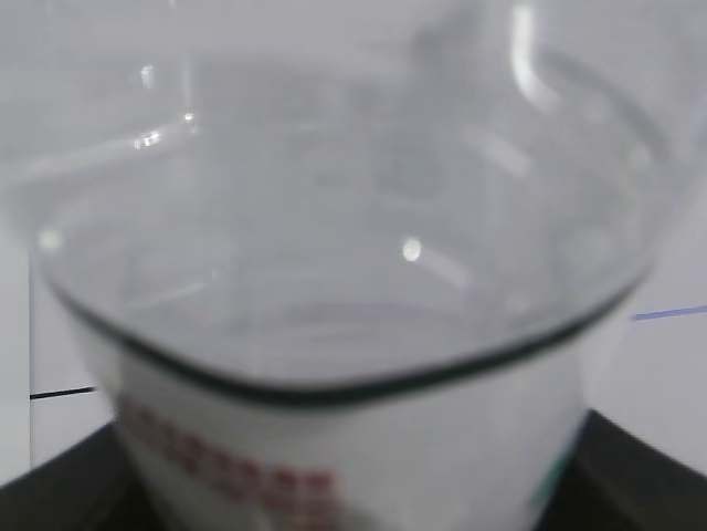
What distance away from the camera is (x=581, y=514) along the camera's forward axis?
67 mm

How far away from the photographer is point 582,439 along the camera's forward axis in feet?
0.259

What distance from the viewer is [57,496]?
0.064 metres

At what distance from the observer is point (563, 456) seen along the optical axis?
7.5 cm

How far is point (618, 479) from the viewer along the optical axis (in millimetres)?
68

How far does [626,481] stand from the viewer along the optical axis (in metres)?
0.068

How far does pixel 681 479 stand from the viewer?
6.8 centimetres

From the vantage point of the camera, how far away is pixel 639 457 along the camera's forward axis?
7.4 cm

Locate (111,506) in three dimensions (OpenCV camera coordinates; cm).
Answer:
(-2.8, 3.0, 6.2)

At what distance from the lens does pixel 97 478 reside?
69 millimetres
